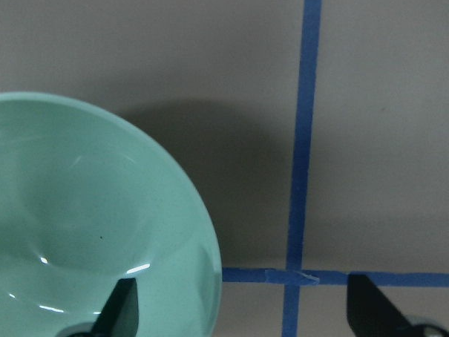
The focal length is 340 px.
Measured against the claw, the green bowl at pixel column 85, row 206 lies left.
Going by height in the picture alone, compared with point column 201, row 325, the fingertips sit higher.
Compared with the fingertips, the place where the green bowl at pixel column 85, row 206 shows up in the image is higher.
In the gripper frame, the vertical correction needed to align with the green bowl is 3 cm up.
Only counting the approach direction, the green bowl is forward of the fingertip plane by 4 cm.
